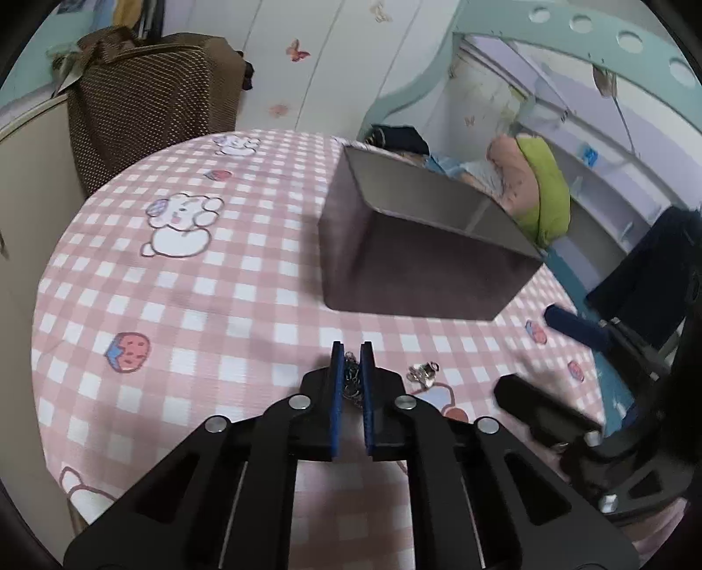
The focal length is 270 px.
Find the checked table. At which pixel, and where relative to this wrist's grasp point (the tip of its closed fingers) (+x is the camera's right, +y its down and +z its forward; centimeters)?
(197,306), offset (-8.0, -2.2, -0.6)

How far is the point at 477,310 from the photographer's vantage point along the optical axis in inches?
7.04

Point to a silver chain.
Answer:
(351, 376)

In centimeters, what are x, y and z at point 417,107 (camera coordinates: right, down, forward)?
(40.1, -106.8, 136.5)

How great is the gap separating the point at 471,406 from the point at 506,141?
1.641 meters

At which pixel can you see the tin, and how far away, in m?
(417, 246), 0.127 m

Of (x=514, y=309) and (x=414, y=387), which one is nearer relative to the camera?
(x=414, y=387)

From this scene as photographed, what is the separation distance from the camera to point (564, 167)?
1.214 m

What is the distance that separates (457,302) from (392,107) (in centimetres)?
156.2

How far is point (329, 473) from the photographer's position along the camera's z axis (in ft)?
0.296

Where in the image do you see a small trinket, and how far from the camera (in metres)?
(422, 373), 0.140 metres

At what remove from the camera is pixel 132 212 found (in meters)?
0.152

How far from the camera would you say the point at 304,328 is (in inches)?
5.51

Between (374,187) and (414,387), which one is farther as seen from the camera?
(374,187)

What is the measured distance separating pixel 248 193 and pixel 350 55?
1397 mm

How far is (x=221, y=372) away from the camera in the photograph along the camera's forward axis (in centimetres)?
10.6

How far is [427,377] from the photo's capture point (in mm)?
139

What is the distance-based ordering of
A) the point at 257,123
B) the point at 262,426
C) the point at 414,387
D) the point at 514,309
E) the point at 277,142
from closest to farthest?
the point at 262,426
the point at 414,387
the point at 514,309
the point at 277,142
the point at 257,123

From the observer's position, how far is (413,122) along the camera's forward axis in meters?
1.441

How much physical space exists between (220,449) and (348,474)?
6.2cm

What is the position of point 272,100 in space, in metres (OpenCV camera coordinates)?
(-0.415, -0.959, 1.141)
